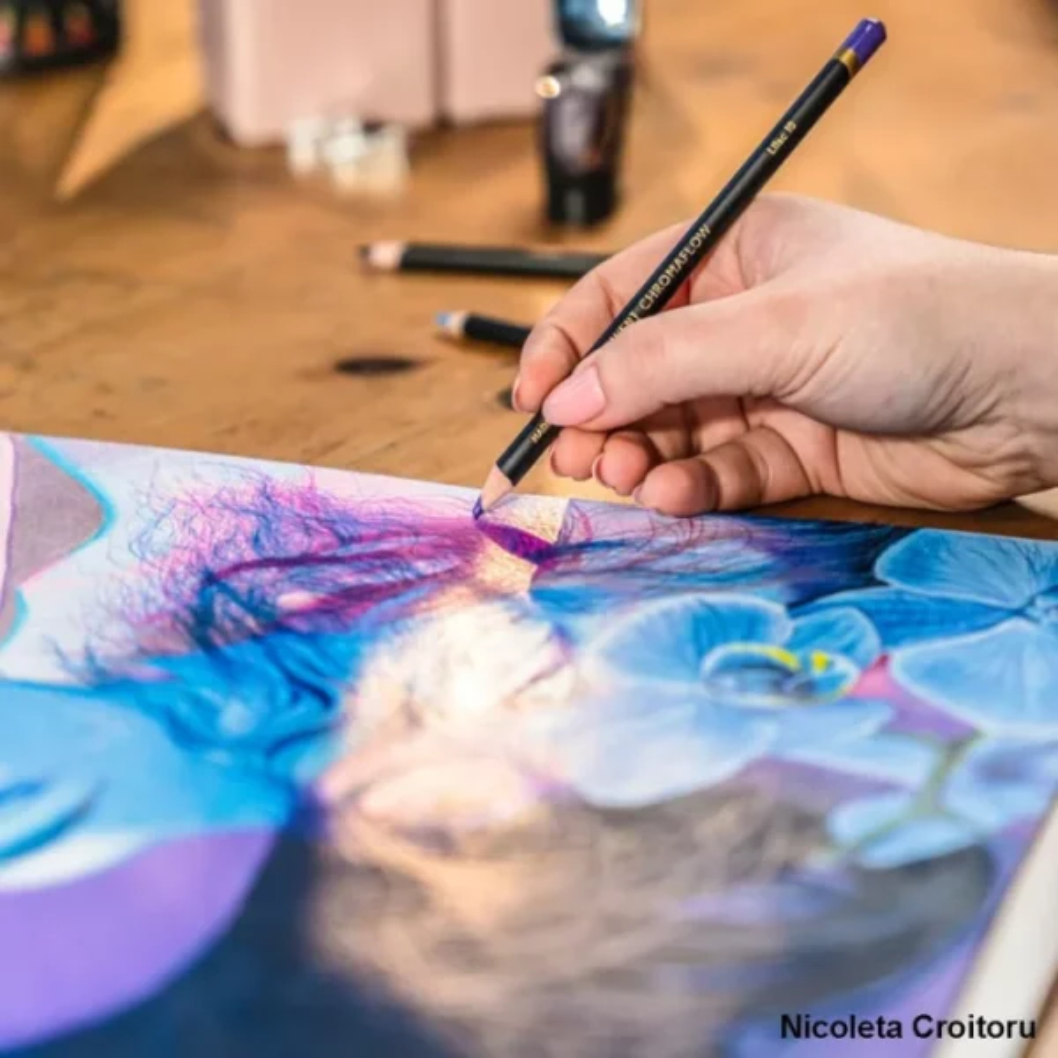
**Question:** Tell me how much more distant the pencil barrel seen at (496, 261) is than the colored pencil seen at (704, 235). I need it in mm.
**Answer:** 160 millimetres

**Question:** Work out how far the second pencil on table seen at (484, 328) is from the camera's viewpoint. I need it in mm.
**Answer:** 872 millimetres

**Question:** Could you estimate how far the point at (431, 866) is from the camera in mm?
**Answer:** 592 millimetres

